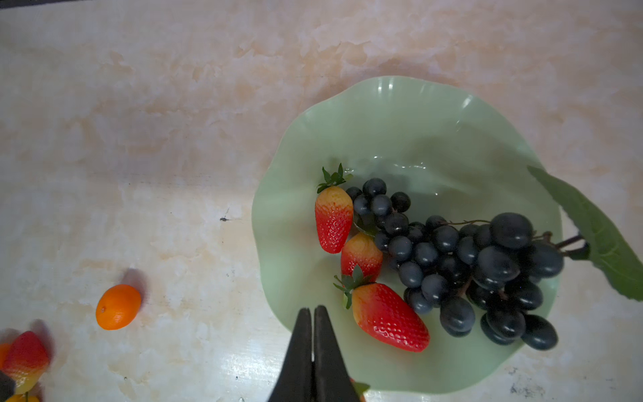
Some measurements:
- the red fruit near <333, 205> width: 3.5 centimetres.
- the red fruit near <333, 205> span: 6.1 centimetres.
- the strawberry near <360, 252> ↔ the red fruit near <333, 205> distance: 4.5 centimetres.
